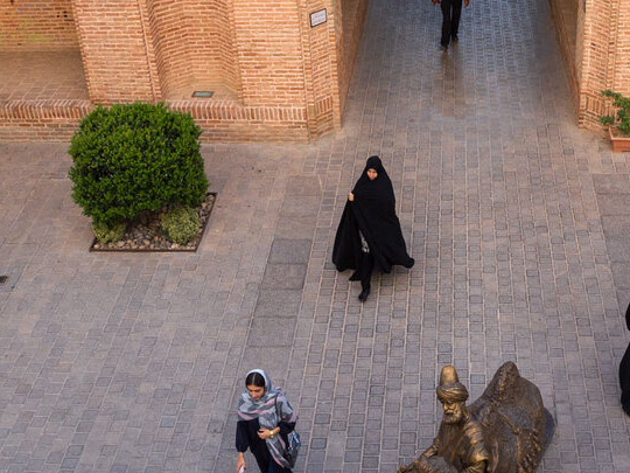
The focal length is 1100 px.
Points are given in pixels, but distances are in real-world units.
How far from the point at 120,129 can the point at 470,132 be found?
14.9 feet

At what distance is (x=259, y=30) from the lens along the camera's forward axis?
1321 centimetres

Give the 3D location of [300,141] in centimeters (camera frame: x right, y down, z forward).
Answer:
(-18, -120, 1392)

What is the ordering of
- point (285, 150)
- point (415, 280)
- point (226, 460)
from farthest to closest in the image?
point (285, 150), point (415, 280), point (226, 460)

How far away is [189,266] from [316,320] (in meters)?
1.72

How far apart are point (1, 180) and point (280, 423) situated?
6.57 metres

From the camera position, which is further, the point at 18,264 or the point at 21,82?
the point at 21,82

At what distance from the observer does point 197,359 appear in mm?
10722

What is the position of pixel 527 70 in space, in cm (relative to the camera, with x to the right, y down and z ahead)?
(300, -234, 1521)

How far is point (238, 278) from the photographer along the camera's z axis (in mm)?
11732

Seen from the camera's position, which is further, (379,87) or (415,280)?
(379,87)

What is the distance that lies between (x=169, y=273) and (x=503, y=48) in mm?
6620

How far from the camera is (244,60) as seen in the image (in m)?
13.4

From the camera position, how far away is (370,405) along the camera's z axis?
1000 centimetres

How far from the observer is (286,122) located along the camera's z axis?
543 inches

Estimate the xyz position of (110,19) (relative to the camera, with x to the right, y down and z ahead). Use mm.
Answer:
(-2480, -2648, 13525)

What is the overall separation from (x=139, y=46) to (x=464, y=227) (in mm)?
4689

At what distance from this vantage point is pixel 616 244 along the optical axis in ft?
38.3

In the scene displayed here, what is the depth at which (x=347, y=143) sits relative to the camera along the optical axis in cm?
1387

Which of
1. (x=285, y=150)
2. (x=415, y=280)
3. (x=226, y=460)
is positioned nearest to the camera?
(x=226, y=460)

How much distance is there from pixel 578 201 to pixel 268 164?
379 cm

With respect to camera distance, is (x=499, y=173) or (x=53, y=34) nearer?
(x=499, y=173)

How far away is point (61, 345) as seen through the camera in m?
11.1
